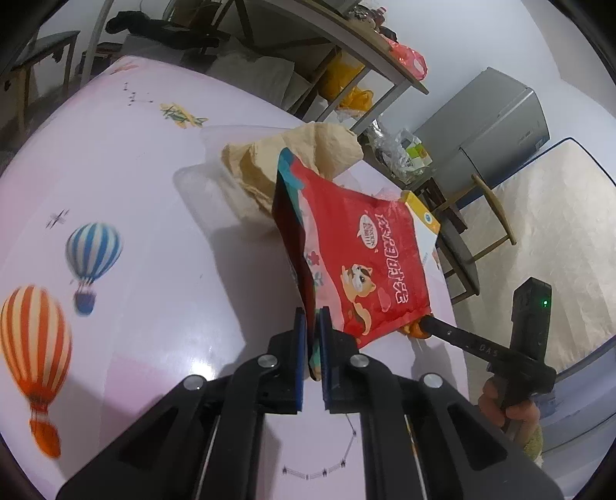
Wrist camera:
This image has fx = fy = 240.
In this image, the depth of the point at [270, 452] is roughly 109 millimetres.
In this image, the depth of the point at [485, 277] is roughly 1269 millimetres.
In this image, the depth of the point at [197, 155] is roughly 204 millimetres.
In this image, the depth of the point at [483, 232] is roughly 1375 millimetres.
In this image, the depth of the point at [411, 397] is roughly 65 millimetres.
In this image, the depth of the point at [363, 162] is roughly 456 millimetres.
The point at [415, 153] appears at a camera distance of 1583 millimetres.
